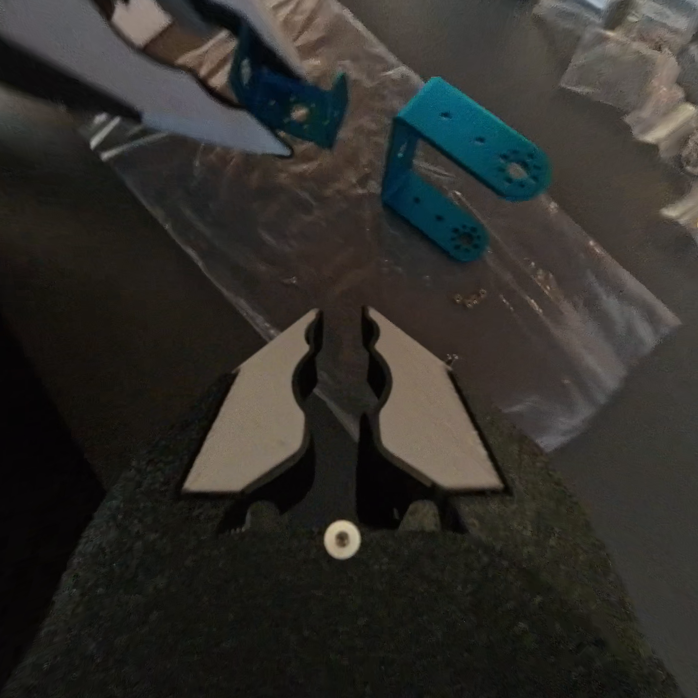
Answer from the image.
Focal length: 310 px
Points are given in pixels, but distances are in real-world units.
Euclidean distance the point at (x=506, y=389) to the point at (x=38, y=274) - 0.26 meters
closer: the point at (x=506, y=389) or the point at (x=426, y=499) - The point at (x=426, y=499)
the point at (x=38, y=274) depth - 0.17 meters
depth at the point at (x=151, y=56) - 0.11 meters
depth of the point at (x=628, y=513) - 0.16 meters
